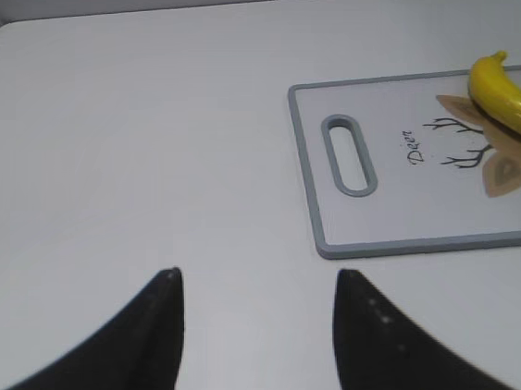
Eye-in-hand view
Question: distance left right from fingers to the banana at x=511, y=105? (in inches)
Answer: right: 9.6

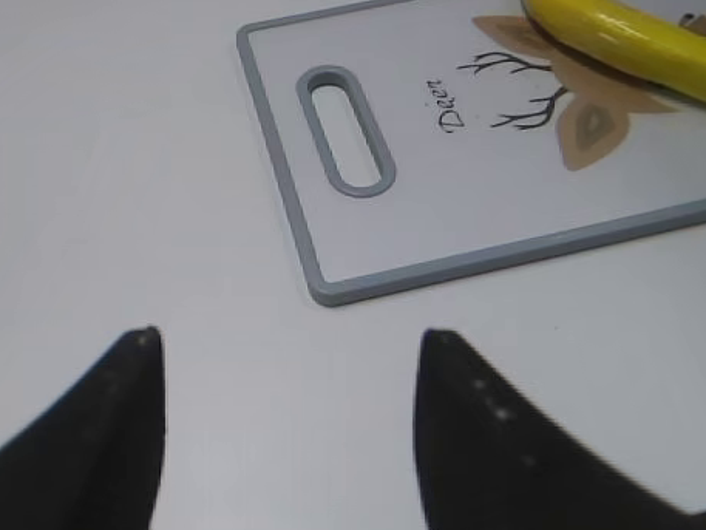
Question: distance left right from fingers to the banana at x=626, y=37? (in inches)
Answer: right: 7.8

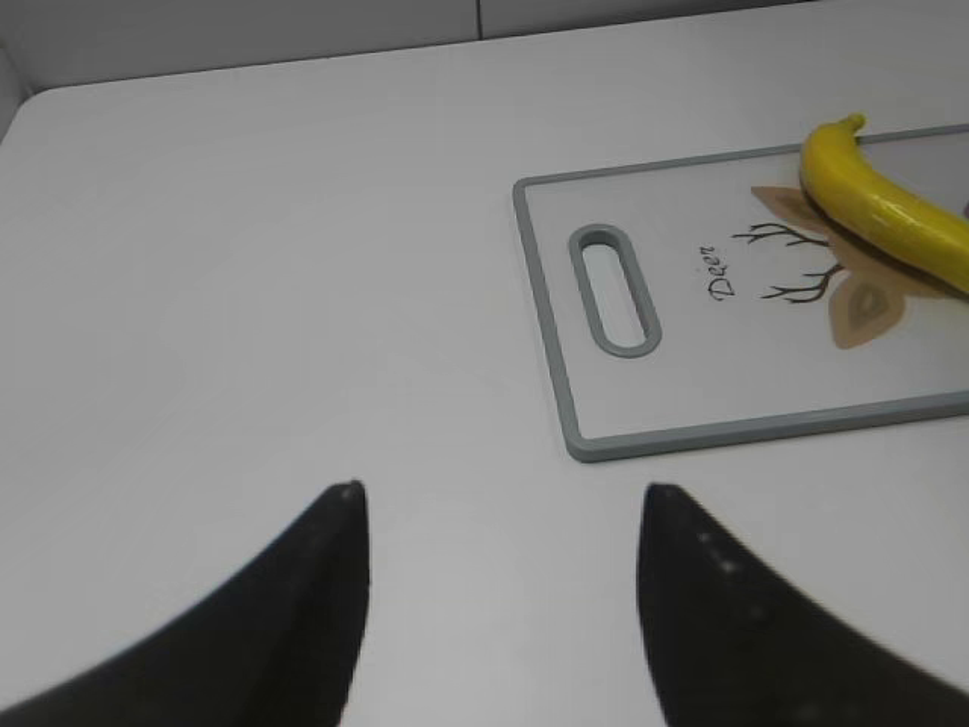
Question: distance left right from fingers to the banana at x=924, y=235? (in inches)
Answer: right: 9.5

